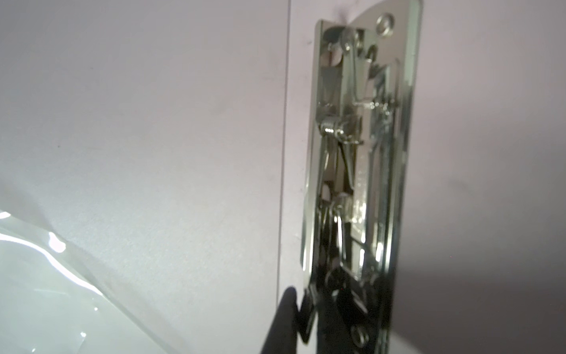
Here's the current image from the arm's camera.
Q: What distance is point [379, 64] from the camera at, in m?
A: 0.072 metres.
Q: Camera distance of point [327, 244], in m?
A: 0.094 metres.
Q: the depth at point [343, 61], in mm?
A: 82 millimetres.
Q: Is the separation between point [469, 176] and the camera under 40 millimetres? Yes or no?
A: No.
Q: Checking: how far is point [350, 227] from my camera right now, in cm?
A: 8.7 centimetres.
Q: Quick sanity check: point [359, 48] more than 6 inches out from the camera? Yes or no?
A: No.
